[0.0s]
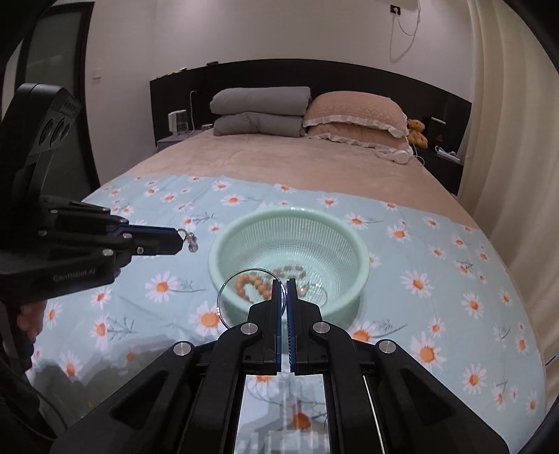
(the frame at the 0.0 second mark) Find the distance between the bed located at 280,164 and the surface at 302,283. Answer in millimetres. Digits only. 556
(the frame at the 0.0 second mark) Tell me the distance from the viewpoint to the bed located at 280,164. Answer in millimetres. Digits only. 770
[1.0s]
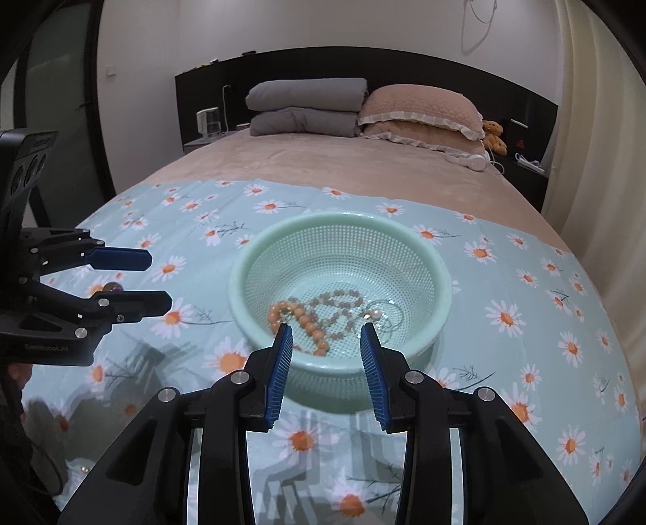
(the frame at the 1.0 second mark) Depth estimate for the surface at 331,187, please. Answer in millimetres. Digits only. 561
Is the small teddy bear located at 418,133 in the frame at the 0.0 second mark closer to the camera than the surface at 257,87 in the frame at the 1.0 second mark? no
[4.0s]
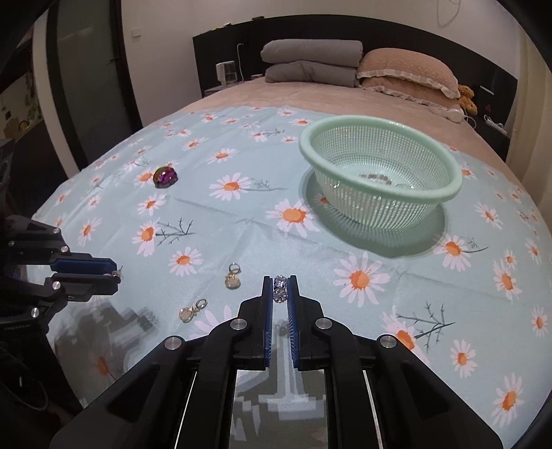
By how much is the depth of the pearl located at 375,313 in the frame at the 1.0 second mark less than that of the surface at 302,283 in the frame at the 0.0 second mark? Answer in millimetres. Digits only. 46
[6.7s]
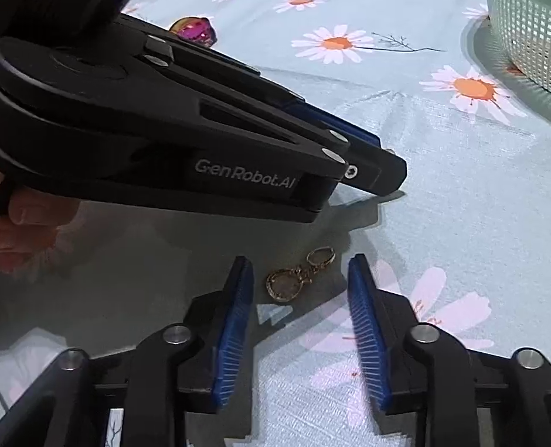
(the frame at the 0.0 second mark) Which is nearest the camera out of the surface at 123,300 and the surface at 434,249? surface at 123,300
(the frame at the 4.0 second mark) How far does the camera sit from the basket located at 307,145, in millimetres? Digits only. 213
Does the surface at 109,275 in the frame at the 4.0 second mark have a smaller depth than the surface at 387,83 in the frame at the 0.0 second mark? yes
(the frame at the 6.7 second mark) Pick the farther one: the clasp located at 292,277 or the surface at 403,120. surface at 403,120
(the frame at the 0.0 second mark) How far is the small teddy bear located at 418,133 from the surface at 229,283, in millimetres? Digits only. 1684
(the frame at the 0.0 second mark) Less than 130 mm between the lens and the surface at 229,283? no
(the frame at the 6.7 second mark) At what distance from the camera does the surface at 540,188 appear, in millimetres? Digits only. 130
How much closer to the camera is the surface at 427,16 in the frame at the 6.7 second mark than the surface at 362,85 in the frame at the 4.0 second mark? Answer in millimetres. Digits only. 763
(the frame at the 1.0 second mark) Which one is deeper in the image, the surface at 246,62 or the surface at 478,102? surface at 246,62
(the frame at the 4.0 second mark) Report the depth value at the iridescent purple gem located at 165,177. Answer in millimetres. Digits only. 310
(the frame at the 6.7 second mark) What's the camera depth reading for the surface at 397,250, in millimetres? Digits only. 130
